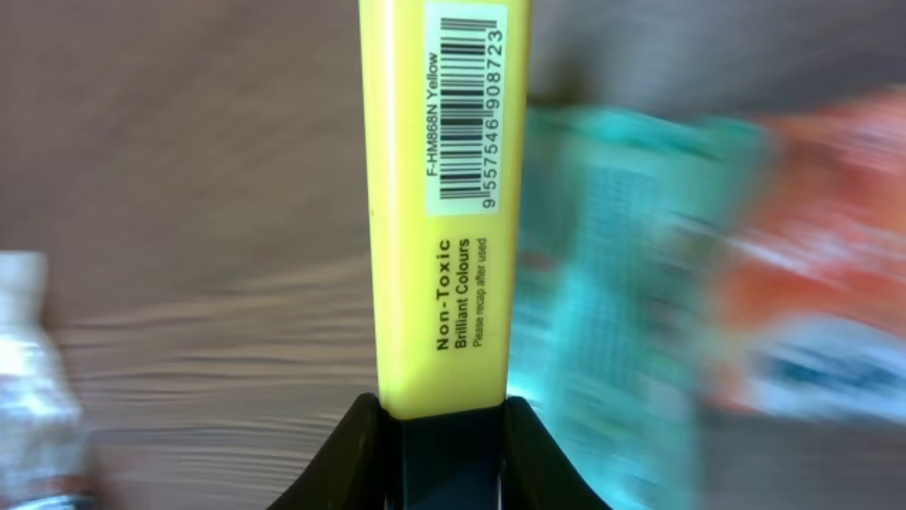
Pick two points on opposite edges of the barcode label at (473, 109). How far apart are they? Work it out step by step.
Physical size ≈ 1.2 cm
Opposite edges: (425, 109), (501, 109)
Apparent size = 501 − 425 = 76 px
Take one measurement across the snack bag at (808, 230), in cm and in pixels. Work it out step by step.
Physical size ≈ 8.8 cm
Opposite edges: (808, 115), (808, 417)
Apparent size = 417 − 115 = 302 px
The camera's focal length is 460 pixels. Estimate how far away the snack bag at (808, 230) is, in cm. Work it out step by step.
Distance from the camera = focal length × physical size ÷ apparent size = 460 × 8.8 ÷ 302 = 13.4 cm
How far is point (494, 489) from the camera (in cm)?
8.5
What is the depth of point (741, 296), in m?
0.136
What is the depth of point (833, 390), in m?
0.132
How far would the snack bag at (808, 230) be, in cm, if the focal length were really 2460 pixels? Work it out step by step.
Distance from the camera = focal length × physical size ÷ apparent size = 2460 × 8.8 ÷ 302 = 71.7 cm
